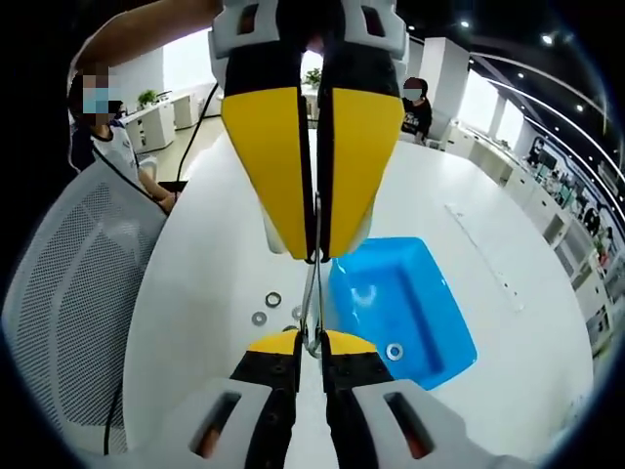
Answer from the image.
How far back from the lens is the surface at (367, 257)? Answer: 23.8cm
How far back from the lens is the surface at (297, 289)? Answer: 23.2cm
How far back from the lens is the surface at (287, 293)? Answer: 22.6cm
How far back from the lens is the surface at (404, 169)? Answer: 51.3cm
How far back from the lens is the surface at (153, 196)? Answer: 65.8cm
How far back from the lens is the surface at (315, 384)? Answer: 15.8cm
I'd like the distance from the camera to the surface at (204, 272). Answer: 23.0cm
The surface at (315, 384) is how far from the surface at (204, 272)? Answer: 18.2cm
